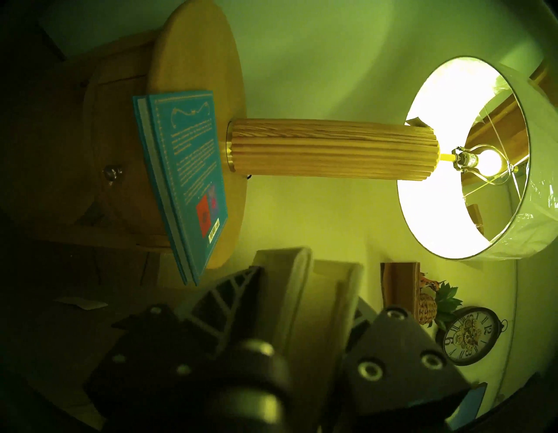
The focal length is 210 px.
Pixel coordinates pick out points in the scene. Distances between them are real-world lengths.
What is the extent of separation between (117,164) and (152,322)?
227 millimetres

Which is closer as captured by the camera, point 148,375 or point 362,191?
point 148,375

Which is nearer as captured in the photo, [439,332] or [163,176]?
[163,176]

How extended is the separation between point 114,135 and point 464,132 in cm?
88.4

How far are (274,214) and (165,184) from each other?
107.6 centimetres

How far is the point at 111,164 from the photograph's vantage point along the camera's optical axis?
0.727 feet

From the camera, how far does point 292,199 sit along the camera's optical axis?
1.280 m

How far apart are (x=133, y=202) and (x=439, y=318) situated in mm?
1419

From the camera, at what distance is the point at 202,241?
26.5 cm

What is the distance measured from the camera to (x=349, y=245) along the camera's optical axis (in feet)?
3.985

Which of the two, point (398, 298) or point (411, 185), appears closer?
point (411, 185)

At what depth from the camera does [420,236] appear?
54.5cm

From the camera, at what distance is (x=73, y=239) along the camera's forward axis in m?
0.358

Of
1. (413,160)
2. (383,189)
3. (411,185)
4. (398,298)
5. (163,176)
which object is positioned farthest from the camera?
(383,189)

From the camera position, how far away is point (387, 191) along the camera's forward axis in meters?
1.277

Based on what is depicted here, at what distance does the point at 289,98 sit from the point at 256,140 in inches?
18.42

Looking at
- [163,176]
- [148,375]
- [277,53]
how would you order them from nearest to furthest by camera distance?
[148,375] < [163,176] < [277,53]

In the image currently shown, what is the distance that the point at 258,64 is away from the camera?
613 millimetres

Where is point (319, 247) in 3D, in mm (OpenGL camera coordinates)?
(242, -185, -1213)

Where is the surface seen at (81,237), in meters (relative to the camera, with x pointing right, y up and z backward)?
(-0.384, -0.044, -0.356)

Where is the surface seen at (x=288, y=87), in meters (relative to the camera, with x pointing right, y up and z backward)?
(0.039, 0.445, -0.705)

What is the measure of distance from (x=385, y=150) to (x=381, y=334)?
40.1 cm

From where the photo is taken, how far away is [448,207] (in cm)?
60.1
